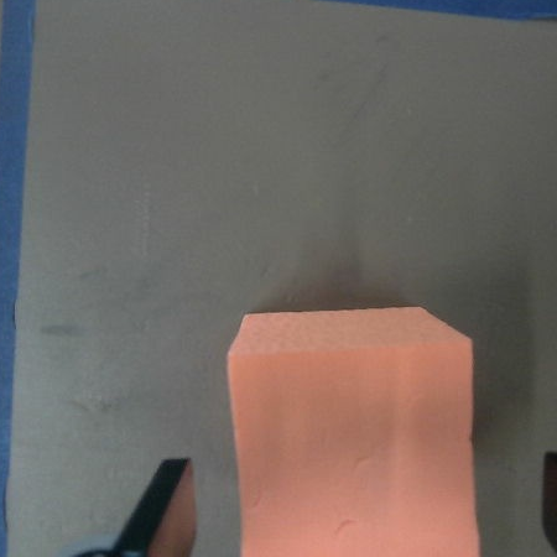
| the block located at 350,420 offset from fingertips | left 0.00 m, up 0.02 m, back 0.02 m |
